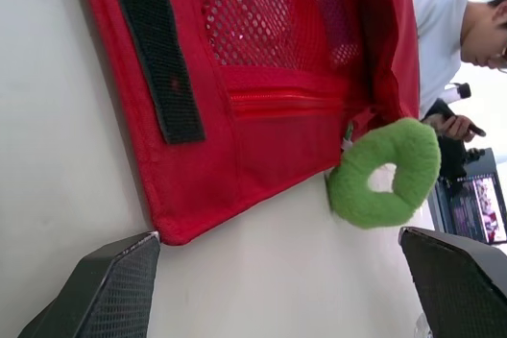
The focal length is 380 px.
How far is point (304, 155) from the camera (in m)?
0.198
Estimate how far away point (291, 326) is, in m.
0.167
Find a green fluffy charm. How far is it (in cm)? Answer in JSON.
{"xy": [405, 143], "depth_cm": 23.2}
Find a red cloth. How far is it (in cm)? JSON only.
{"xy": [293, 57], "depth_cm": 18.5}
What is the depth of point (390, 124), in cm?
26.4
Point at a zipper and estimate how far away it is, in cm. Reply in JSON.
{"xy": [286, 102], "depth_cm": 17.3}
